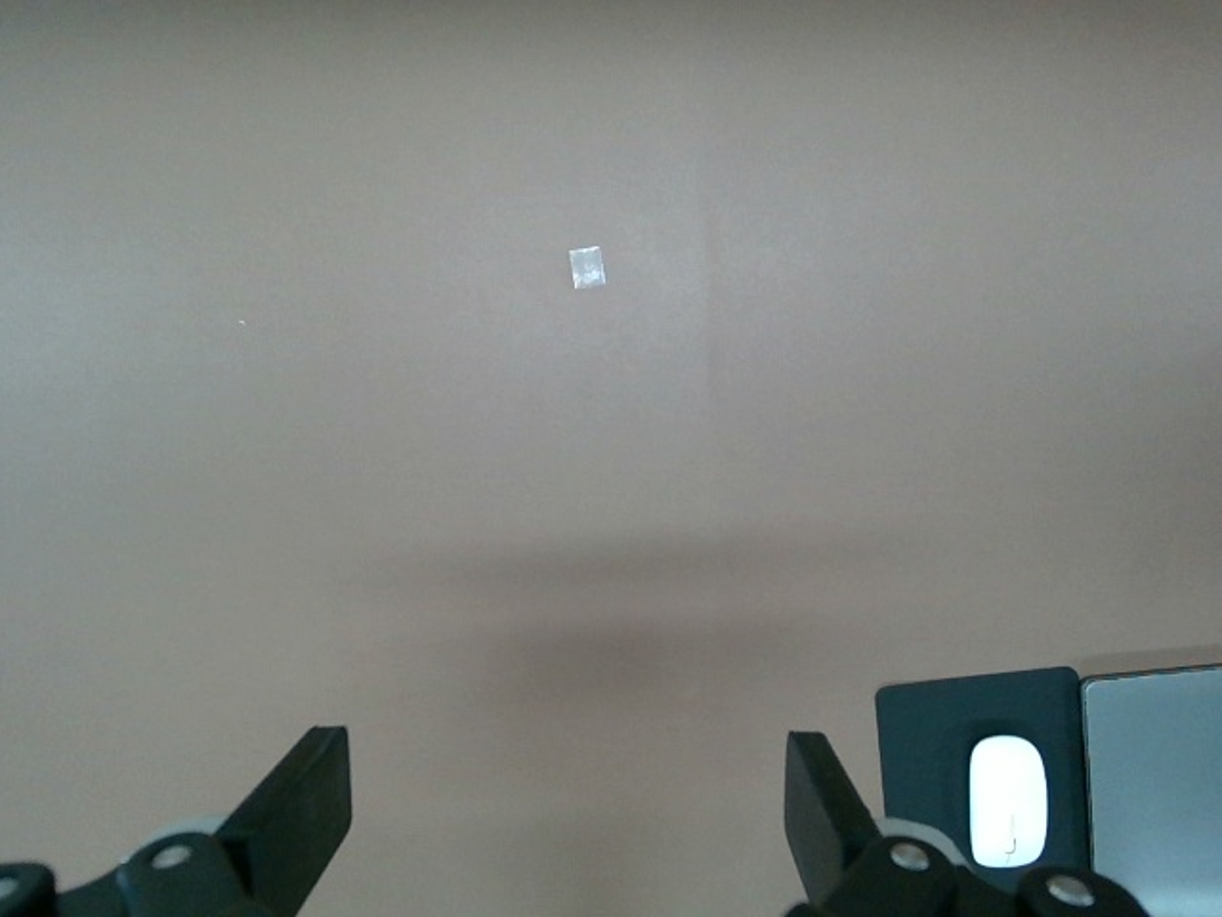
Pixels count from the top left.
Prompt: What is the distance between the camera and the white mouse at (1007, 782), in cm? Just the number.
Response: 59.1

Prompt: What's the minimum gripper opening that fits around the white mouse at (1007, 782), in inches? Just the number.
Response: 2.4

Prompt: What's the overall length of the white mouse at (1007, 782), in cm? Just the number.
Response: 11.0

